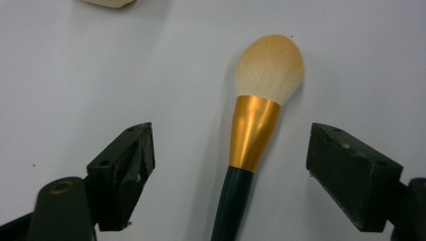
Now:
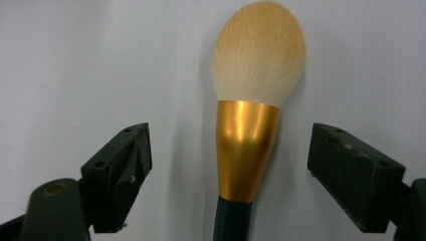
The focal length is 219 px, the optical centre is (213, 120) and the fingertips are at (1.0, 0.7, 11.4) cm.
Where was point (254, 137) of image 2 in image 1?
[260, 124]
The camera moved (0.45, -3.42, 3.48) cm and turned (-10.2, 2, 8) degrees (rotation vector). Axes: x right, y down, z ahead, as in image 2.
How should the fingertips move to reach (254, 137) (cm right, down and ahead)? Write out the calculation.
Match in image 1: (260, 124)
Lens distortion: small
Corrected for the turn = (260, 124) rotated by (10.2, -2, -8) degrees = (250, 79)
Disparity in y = 79 − 137 = -58 px
Pixels from centre = 79 − 120 = -41 px
Depth = (focal length × move down − pixels from centre × move ahead) / disparity = (219 × (-3.42) − (-41) × 3.48) / (-58) = (-748.98 − (-142.68)) / (-58) = -606.3 / (-58) = 10.5 cm
Right of the camera = (x − centre x) × depth / focal length = (254 − 213) × 10.5 / 219 = 2.0 cm
Down from the camera = (y − centre y) × depth / focal length = (137 − 120) × 10.5 / 219 = 0.8 cm
From the fingertips = (right, down, depth) − fingertips = (2.0, 0.8, 10.5) − (1.0, 0.7, 11.4) = (1.0, 0.1, -0.9) cm
Is that point where the fingertips would close? yes
